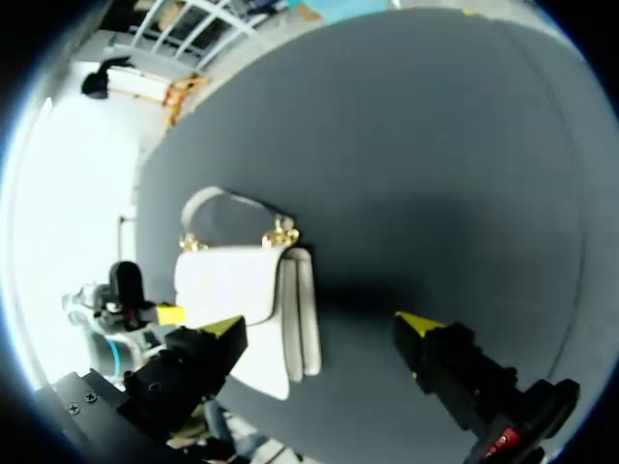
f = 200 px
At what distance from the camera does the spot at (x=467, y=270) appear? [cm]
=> It's roughly 12.4 cm from the lens.
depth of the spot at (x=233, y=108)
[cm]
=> 26.2 cm, roughly.
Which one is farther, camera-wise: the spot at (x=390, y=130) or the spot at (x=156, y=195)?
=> That's the spot at (x=156, y=195).
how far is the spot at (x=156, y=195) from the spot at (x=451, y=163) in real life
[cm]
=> It's about 66.7 cm.
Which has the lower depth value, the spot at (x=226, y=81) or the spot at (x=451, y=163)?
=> the spot at (x=451, y=163)
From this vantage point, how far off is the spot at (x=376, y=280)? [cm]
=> About 16.1 cm from the camera.
